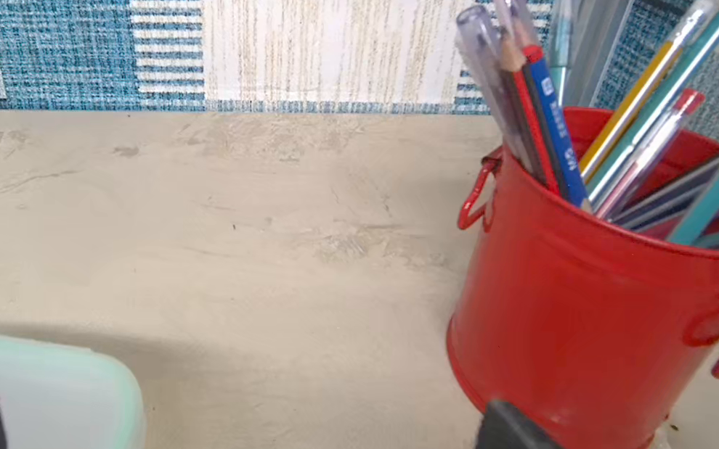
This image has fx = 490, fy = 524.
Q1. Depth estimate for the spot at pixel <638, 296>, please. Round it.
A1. 20 centimetres

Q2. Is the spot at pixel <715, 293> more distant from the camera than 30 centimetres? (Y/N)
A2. N

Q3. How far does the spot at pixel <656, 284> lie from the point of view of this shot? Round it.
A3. 19 centimetres

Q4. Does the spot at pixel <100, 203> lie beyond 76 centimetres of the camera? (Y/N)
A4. N

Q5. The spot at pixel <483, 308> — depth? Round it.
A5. 24 centimetres

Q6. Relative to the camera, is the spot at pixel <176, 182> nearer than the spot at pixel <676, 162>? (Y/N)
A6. N

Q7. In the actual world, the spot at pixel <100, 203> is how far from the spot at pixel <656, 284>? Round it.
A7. 31 centimetres

